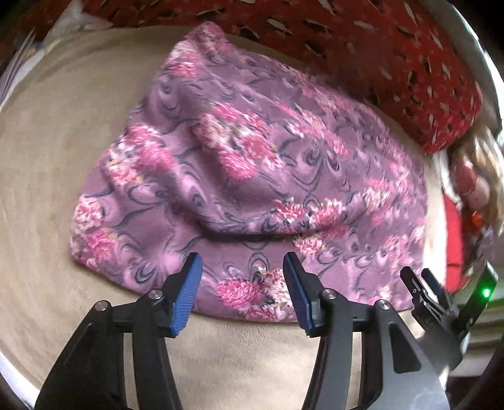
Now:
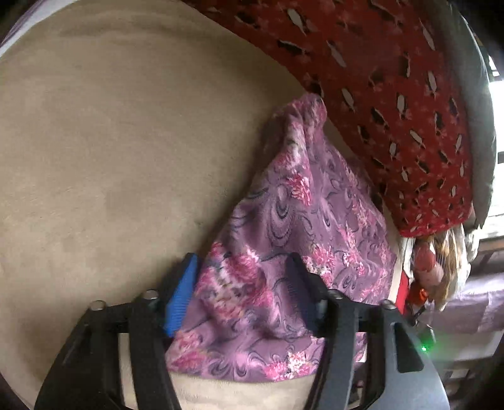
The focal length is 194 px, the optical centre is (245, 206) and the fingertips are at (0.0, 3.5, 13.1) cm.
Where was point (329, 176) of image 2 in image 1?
[250, 70]
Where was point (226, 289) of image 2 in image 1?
[121, 154]
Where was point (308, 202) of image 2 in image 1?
[193, 74]
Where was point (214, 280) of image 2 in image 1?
[112, 150]
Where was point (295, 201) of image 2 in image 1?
[177, 78]
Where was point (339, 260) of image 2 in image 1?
[280, 129]
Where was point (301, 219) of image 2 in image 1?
[187, 87]
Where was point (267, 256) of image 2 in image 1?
[167, 130]
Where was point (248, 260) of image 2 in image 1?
[138, 128]
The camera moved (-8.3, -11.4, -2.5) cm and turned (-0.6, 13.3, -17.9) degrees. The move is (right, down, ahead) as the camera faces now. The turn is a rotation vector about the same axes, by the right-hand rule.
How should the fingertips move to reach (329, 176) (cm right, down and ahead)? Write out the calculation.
In image 1: (250, 70)
Lens distortion: too large to triangulate
Depth ≈ 21.1 cm
Right of the camera ≈ 9.9 cm
Down from the camera ≈ -3.5 cm
Offset = (right, down, depth) - fingertips = (9.9, -3.5, 21.1) - (0.0, 3.5, 13.1) = (9.9, -7.0, 8.0) cm
Would closing now pinch that exact spot? no
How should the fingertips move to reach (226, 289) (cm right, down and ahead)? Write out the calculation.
In image 1: (121, 154)
Lens distortion: too large to triangulate
Depth ≈ 11.3 cm
Right of the camera ≈ -1.1 cm
Down from the camera ≈ 5.2 cm
Offset = (right, down, depth) - fingertips = (-1.1, 5.2, 11.3) - (0.0, 3.5, 13.1) = (-1.1, 1.7, -1.8) cm
Would closing now pinch that exact spot? maybe
